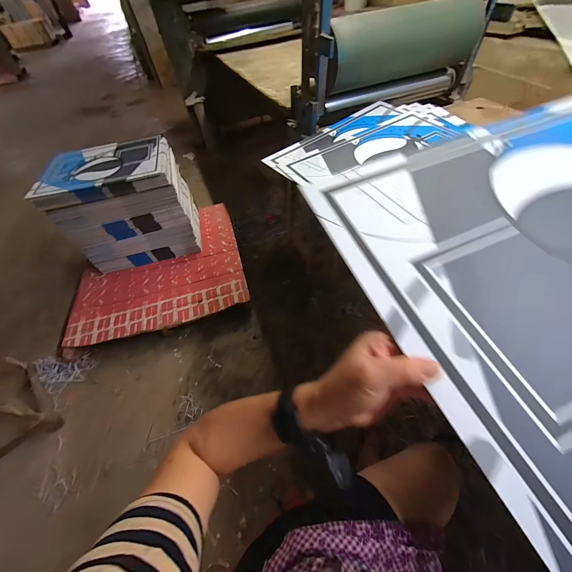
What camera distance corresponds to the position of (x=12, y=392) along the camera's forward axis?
112.3 cm

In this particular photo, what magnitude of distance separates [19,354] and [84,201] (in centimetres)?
80.1

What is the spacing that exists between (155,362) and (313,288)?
35.10 inches

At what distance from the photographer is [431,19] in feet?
3.090

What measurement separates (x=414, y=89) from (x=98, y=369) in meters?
2.070

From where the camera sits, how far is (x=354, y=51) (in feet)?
3.385

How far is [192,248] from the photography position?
1495 mm

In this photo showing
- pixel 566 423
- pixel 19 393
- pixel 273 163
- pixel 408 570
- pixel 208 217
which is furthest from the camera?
pixel 208 217

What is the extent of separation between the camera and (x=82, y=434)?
115.7cm

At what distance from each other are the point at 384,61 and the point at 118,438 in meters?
2.034

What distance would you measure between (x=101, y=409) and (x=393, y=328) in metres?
1.504

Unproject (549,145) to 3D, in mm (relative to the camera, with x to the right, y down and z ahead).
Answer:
(370, -197, 349)

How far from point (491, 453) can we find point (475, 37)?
1428 millimetres

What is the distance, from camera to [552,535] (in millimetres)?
163

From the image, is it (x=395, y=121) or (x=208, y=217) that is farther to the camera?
(x=208, y=217)

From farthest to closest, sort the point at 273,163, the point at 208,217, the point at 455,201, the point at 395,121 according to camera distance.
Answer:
the point at 208,217
the point at 395,121
the point at 273,163
the point at 455,201

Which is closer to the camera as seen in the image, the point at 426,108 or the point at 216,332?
the point at 426,108

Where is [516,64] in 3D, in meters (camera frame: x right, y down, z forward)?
(1.446, -1.391, 1.562)

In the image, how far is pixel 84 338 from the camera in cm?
127.2

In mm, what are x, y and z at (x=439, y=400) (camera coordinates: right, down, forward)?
(127, 95, 206)

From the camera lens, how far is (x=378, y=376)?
212 mm

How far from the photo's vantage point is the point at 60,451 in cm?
113.2

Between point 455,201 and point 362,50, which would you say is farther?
point 362,50
